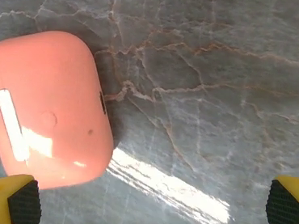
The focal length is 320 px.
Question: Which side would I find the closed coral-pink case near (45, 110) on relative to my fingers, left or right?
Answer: left

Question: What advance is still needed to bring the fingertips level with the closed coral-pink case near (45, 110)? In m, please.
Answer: 0.025 m

